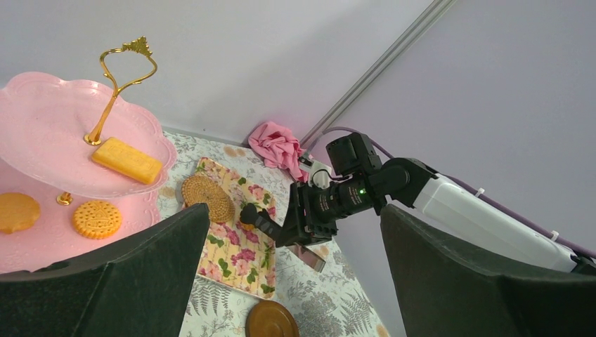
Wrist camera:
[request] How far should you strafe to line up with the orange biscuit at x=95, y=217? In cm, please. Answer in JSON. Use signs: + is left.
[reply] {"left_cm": 22.6}
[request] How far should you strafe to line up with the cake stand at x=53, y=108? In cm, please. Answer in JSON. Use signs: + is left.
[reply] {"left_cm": 23.1}
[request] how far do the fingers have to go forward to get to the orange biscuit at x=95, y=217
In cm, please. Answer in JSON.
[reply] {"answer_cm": 9.5}
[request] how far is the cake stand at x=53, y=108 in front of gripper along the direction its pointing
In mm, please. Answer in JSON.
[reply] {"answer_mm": 145}
